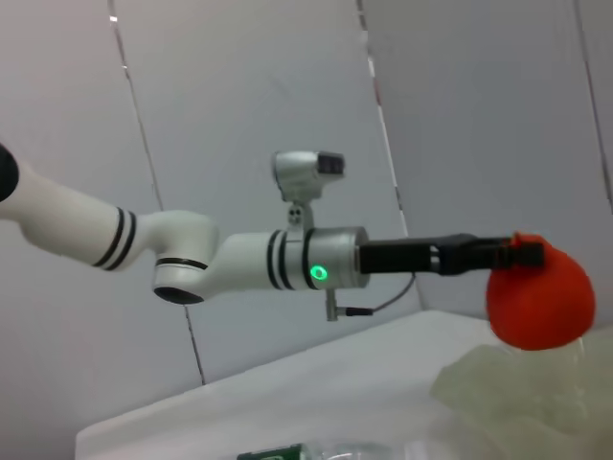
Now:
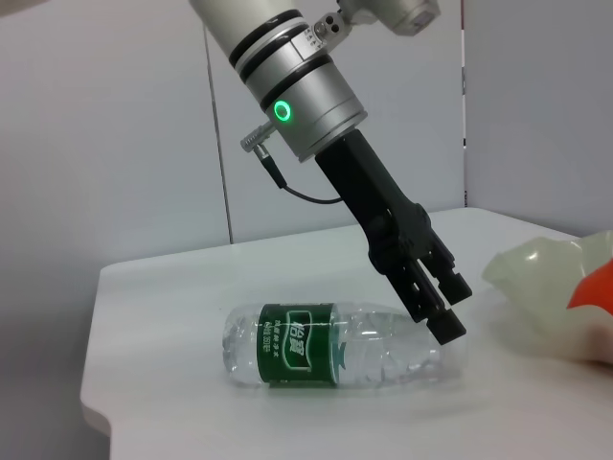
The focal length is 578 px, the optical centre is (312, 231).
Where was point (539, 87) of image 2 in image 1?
[463, 200]
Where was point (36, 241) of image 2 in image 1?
[10, 414]
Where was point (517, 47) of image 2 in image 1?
[437, 167]
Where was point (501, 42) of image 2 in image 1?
[423, 164]
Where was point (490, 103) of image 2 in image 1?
[425, 216]
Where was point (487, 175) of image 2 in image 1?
[435, 280]
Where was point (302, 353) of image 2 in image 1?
out of view
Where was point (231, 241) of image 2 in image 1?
[203, 382]
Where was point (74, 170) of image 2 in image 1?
[42, 338]
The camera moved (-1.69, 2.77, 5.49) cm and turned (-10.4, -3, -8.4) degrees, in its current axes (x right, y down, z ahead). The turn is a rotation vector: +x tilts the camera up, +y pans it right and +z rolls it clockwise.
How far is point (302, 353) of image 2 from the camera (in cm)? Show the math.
Same point in image 1: out of view, so can't triangulate
Depth ≈ 41.0 cm
